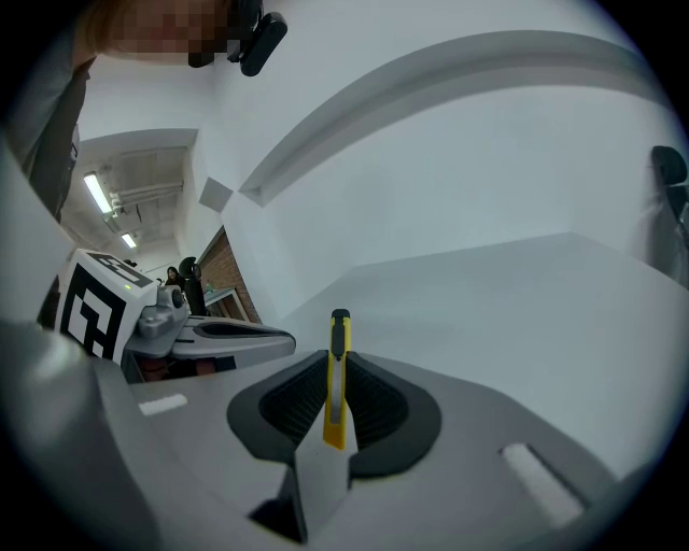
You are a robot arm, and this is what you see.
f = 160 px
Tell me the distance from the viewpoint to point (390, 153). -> roughly 569 millimetres
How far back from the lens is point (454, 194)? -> roughly 503 millimetres
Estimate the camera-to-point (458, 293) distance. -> roughly 309 millimetres
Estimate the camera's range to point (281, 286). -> roughly 1175 millimetres
